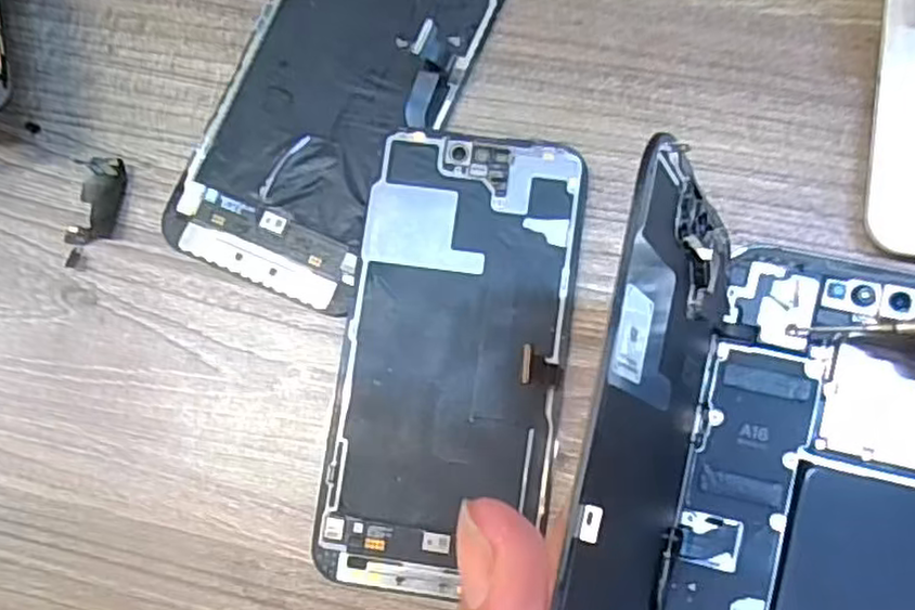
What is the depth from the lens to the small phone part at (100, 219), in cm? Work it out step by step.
Edges: (110, 157), (74, 268)
Actual span parallel to the image plane ≈ 3.9 cm
Apparent span = √((110 - 74)² + (268 - 157)²) = 117 px
Focal length ≈ 740 px
Distance from the camera = focal length × actual span / apparent span = 740 × 3.9 / 117 = 24.7 cm
